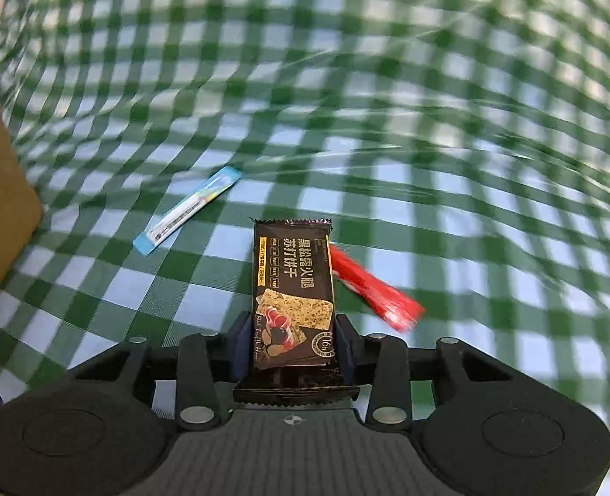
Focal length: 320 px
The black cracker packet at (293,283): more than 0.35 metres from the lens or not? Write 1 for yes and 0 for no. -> 0
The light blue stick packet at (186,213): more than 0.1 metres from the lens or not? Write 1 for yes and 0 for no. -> 1
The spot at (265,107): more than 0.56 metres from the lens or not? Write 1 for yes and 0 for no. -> 0
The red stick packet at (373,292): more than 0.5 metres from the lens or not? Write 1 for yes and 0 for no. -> 0
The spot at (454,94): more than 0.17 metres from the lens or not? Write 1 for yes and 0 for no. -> 1
